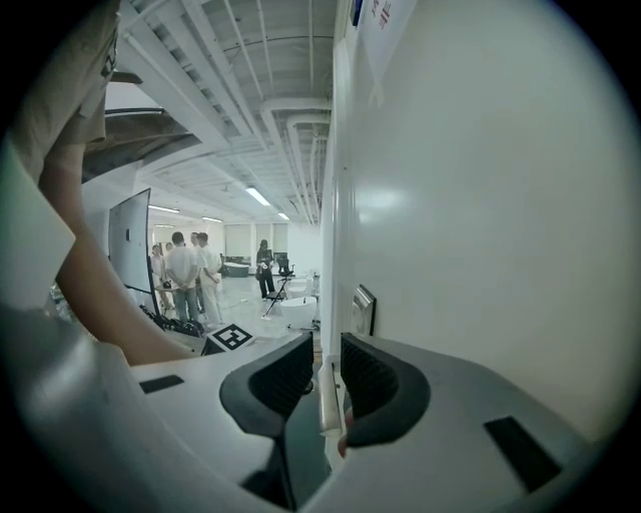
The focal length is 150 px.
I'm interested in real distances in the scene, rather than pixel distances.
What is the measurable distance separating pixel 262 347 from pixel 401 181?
17.1 cm

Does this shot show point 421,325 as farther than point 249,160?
No

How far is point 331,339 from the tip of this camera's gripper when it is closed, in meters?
0.354

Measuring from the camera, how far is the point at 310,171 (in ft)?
6.086

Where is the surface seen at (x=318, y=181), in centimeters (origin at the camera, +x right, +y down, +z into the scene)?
(-3.7, -121.3, 232.7)

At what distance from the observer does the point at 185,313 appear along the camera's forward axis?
5.968 ft

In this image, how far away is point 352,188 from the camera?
0.989 feet

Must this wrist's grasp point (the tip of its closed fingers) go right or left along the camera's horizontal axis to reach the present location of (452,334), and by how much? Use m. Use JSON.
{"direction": "right", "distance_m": 0.080}

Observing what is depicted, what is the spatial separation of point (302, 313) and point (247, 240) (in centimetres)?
276.6

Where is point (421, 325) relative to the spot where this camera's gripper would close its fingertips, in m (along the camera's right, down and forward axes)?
(0.080, -0.003, -0.014)

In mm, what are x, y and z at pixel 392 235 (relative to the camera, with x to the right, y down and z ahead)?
(73, -20, 146)

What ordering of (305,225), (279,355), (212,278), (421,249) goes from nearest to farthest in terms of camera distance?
(279,355)
(421,249)
(212,278)
(305,225)

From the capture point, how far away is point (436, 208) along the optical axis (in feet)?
0.266

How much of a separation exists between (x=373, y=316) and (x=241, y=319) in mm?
3155

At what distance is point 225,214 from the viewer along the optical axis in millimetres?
3840

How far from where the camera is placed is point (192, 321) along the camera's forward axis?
1876 millimetres

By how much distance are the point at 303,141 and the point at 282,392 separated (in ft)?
5.961

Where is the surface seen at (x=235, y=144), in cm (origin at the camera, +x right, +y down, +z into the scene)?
(-94.3, -122.9, 131.6)

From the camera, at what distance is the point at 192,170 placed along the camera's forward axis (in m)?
1.773

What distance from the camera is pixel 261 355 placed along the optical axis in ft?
0.240

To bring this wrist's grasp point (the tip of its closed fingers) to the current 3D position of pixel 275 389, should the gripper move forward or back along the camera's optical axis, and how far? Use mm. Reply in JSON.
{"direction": "back", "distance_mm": 42}

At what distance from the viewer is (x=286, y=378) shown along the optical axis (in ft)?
0.241

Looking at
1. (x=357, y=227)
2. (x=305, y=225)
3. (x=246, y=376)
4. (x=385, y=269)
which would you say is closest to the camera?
(x=246, y=376)

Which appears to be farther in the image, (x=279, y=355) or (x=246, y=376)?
(x=279, y=355)

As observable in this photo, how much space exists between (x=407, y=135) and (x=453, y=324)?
0.478 feet

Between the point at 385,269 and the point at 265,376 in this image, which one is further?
the point at 385,269

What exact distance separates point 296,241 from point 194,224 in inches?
124.12
